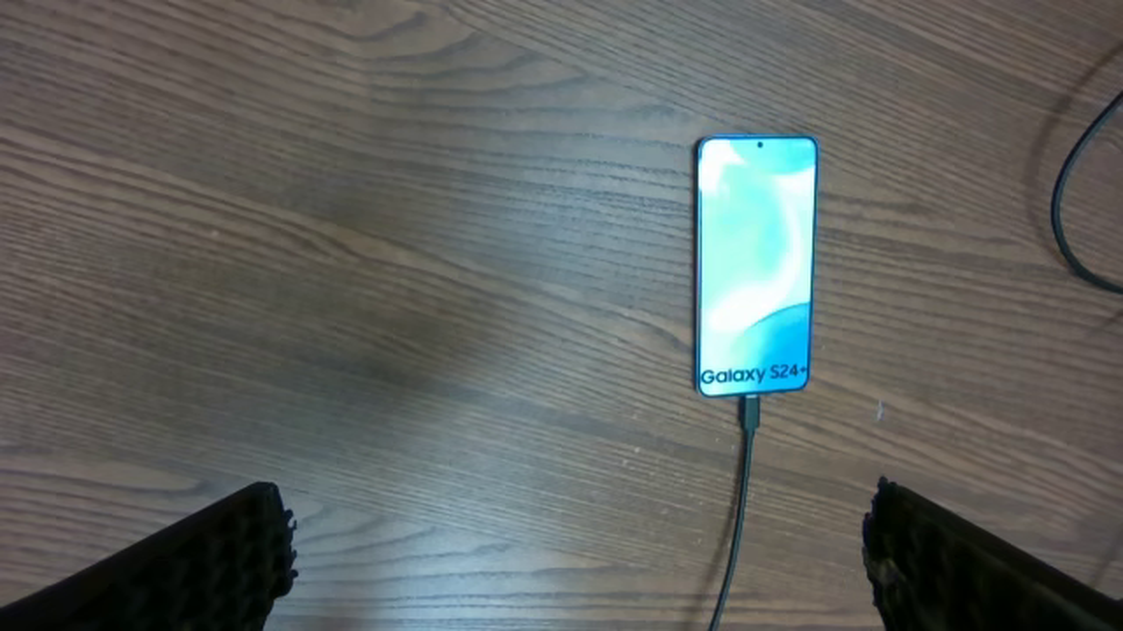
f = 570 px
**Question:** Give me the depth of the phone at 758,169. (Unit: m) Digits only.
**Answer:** 0.335

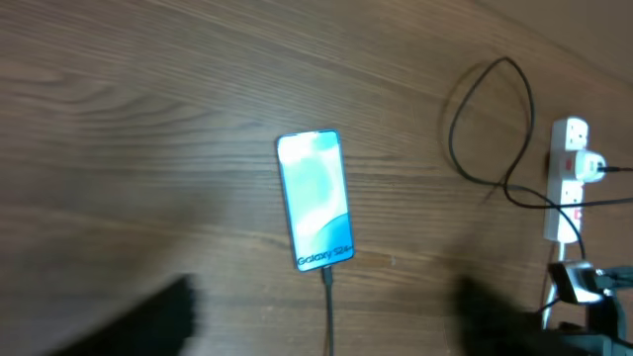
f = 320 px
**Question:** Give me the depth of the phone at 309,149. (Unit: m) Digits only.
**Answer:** 0.368

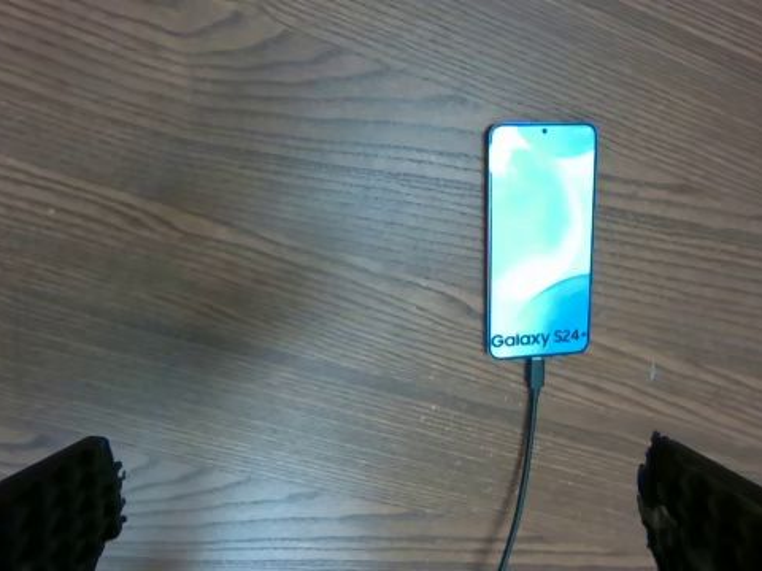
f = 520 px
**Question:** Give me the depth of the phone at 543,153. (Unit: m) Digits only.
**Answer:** 0.335

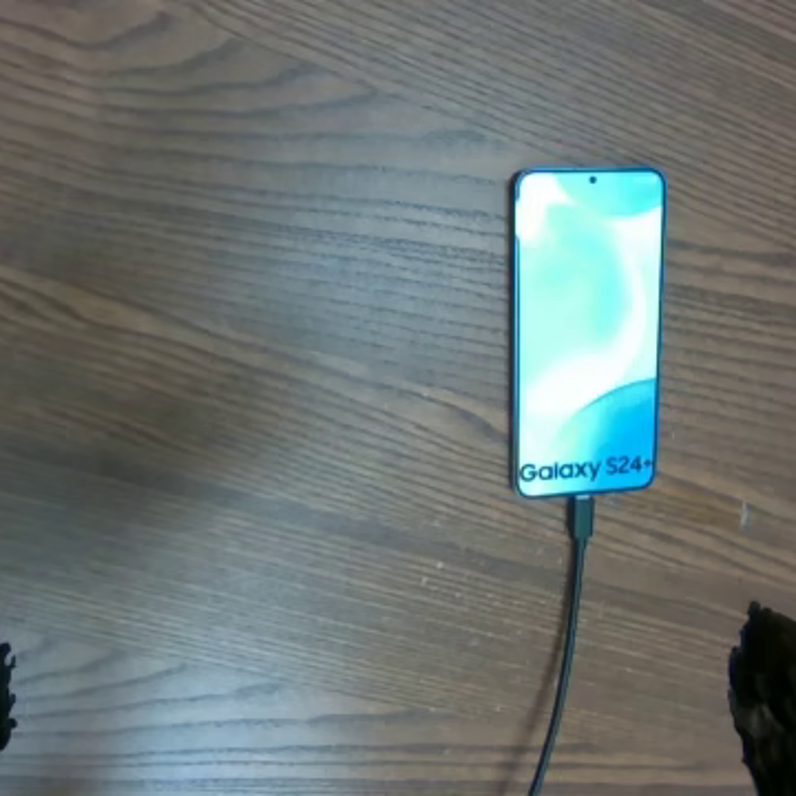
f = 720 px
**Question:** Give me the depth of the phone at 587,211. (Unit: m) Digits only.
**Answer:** 0.335

